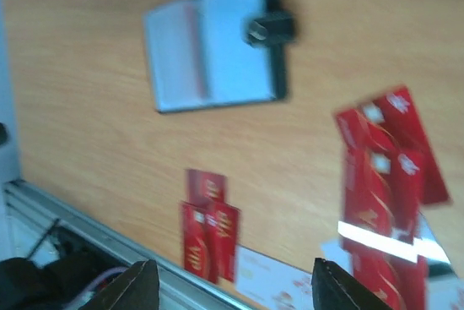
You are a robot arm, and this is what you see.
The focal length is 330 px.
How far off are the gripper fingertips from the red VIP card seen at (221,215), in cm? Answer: approx 24.6cm
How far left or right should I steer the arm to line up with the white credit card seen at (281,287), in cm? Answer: Roughly 4.4cm right.
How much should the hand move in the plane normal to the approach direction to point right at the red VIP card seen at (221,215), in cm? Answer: The gripper should go 1.4cm left and 12.7cm down.
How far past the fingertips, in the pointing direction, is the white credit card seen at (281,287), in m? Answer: It's 0.159m.
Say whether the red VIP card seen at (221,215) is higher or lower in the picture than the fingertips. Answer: In the picture, the red VIP card seen at (221,215) appears higher than the fingertips.
